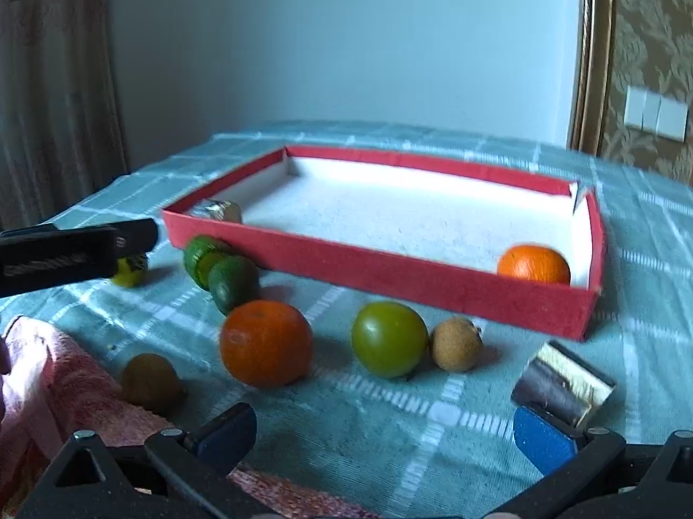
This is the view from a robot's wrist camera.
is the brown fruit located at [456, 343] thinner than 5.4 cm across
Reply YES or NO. YES
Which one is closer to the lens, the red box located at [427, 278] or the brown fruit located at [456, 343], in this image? the brown fruit
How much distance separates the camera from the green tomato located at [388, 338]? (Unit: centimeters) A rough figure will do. 17 cm
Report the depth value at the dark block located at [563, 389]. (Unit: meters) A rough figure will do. 0.14 m
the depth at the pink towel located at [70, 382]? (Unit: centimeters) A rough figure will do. 15 cm
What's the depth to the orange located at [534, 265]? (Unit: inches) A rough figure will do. 8 in
